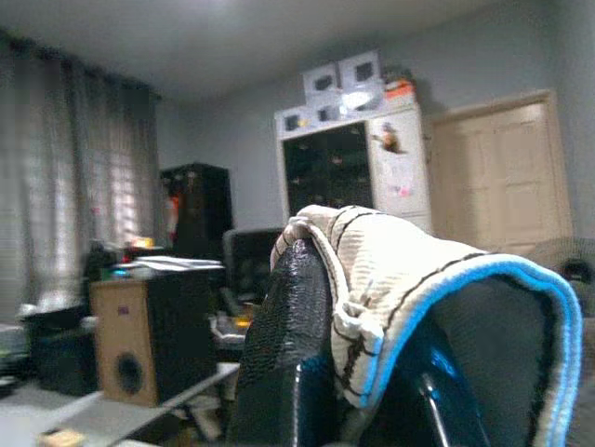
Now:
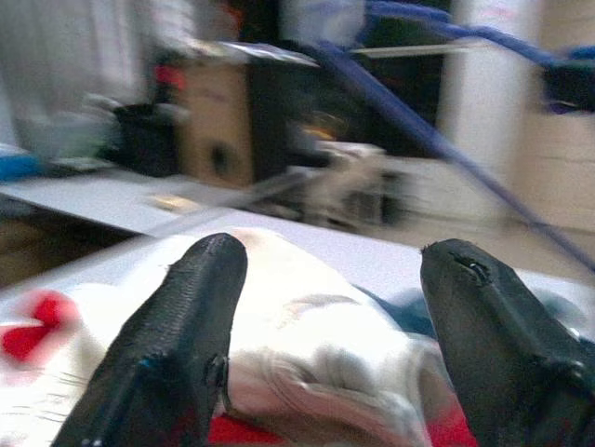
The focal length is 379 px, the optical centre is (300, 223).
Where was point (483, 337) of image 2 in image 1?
on the gripper
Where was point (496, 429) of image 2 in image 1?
on the gripper
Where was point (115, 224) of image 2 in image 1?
out of view
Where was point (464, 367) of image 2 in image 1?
on the gripper
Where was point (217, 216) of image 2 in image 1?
out of view
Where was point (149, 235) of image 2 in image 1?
out of view
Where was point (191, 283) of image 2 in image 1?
on the gripper
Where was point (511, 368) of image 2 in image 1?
on the gripper
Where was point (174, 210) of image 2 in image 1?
out of view
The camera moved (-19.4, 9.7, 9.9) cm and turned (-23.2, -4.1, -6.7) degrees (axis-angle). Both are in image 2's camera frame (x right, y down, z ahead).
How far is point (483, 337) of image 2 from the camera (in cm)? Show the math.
In image 1: it moves with the camera, so can't triangulate
Depth ≈ 7.0 cm
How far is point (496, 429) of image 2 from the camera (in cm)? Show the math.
In image 1: it moves with the camera, so can't triangulate
Depth ≈ 6.9 cm
